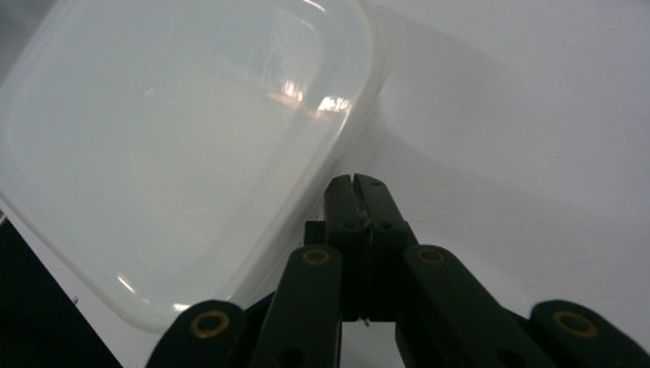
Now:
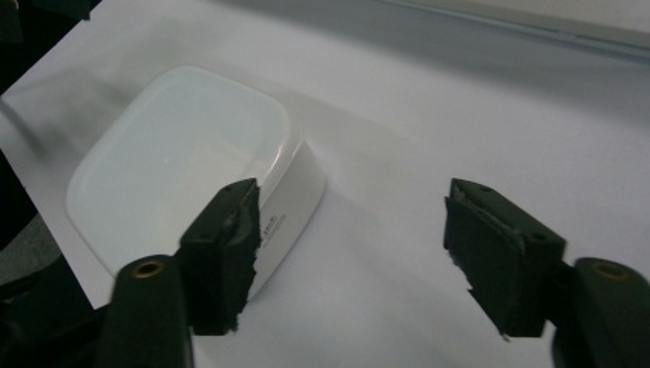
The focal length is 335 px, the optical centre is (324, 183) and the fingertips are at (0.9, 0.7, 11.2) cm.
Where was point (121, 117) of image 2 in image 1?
[59, 7]
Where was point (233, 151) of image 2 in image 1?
[262, 88]
